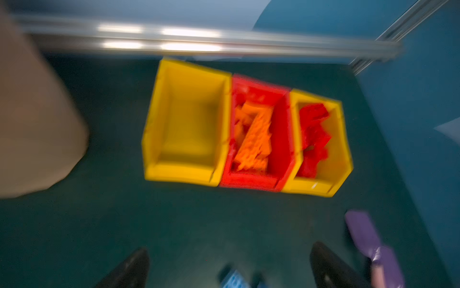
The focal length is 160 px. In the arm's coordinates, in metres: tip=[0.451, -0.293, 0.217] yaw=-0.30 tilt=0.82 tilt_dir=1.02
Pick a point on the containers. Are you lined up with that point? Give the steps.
Containers: at (248, 180)
Spot straight below the gripper: (194, 228)
Gap right in the image: about 0.087 m
Gap up in the image: about 0.074 m
Image right, in the arm's axes = (cos(yaw), sin(yaw)) = (cos(-0.30), sin(-0.30)) = (0.955, -0.296)
Image up, in the arm's axes = (-sin(yaw), cos(yaw)) = (0.296, 0.955)
Move = gap right * image right + gap up * image up = 0.087 * (0.955, -0.296) + 0.074 * (0.296, 0.955) = (0.105, 0.045) m
Target = tip + move = (0.451, -0.293) + (0.105, 0.045) = (0.556, -0.248) m
Distance to move = sqrt(0.105^2 + 0.045^2) = 0.114 m
Lined up (within 0.02 m)? 0.114 >= 0.02, so no
